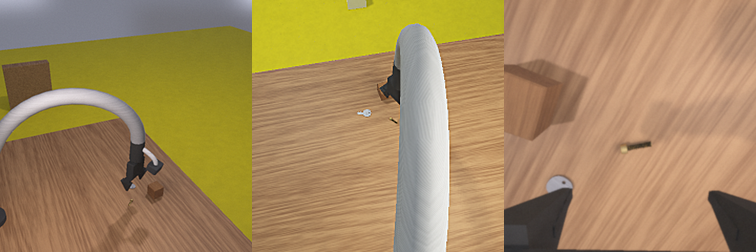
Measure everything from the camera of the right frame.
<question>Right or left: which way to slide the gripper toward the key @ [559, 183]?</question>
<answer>It's left for the key @ [559, 183].</answer>
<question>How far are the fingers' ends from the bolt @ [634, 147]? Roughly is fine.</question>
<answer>I'd put it at 8 centimeters.</answer>
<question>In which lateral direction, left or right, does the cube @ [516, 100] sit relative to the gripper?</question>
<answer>Left, judging by the image.</answer>
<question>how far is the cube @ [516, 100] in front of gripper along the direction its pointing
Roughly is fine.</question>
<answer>Close to 4 centimeters.</answer>
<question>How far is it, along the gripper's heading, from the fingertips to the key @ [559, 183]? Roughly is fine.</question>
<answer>I'd say 8 centimeters.</answer>
